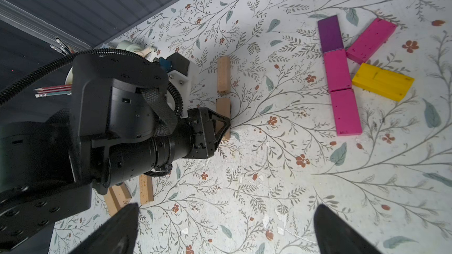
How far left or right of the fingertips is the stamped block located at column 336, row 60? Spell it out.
right: one hundred sixty-six millimetres
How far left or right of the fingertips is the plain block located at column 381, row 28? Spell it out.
right: two hundred twenty millimetres
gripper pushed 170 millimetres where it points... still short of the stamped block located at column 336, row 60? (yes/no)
yes
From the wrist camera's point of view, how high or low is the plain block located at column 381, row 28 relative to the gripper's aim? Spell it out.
up: seventy-seven millimetres
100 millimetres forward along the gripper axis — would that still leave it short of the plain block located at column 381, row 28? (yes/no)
yes
